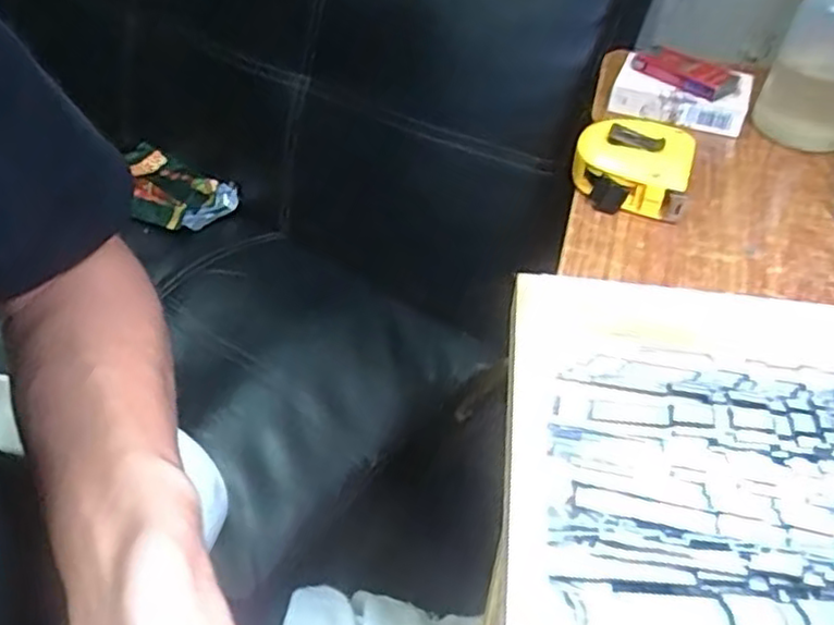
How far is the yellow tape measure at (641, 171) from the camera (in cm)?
44.5
